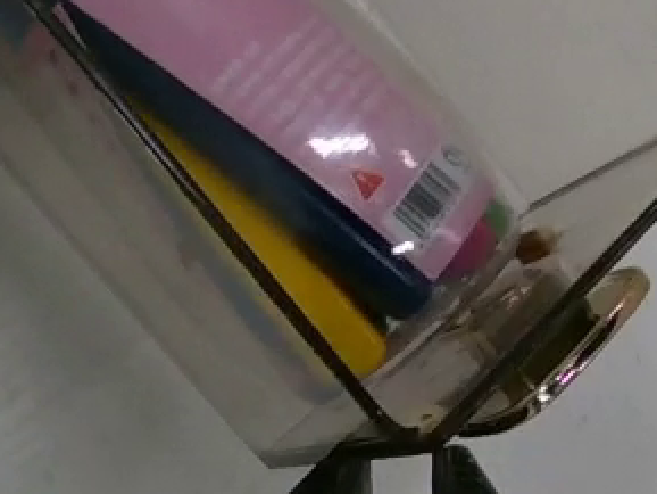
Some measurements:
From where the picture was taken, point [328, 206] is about 11.8cm away.
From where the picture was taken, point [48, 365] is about 22.2cm away.
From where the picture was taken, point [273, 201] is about 11.9cm away.
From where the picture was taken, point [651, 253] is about 29.2cm away.
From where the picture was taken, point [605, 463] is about 26.4cm away.
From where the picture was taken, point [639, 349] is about 28.0cm away.
